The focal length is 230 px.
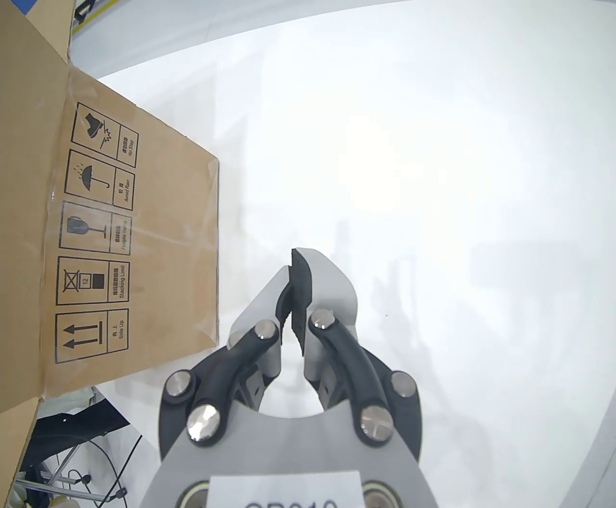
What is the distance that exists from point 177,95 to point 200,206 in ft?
0.721

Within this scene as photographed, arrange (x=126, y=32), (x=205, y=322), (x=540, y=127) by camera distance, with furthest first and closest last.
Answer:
1. (x=126, y=32)
2. (x=205, y=322)
3. (x=540, y=127)

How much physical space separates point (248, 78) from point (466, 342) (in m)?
0.363

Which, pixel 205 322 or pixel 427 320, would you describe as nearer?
pixel 427 320

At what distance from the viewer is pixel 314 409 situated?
0.220 m

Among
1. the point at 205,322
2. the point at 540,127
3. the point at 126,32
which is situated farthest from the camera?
the point at 126,32

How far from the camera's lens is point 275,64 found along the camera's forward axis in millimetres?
266

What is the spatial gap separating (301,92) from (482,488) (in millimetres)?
388

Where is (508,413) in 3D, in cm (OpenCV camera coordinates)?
(15.0, 11.4, 15.6)

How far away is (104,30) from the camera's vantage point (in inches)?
76.89

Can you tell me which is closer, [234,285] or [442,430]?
[442,430]

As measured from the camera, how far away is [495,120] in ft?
0.559

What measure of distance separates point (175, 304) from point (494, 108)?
332 millimetres

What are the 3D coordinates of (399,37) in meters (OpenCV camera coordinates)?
(0.095, -0.208, 0.205)

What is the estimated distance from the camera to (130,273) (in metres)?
0.193

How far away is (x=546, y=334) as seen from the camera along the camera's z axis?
0.150m

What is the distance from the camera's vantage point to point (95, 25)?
6.813 ft

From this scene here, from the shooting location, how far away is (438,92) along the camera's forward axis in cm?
18.9

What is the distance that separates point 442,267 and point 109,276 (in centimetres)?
26.2

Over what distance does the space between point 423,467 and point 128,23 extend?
121.50 inches

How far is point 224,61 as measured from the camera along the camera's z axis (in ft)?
1.002

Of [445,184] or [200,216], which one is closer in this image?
[445,184]

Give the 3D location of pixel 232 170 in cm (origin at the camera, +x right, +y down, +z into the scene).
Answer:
(-8.5, -10.1, 28.2)
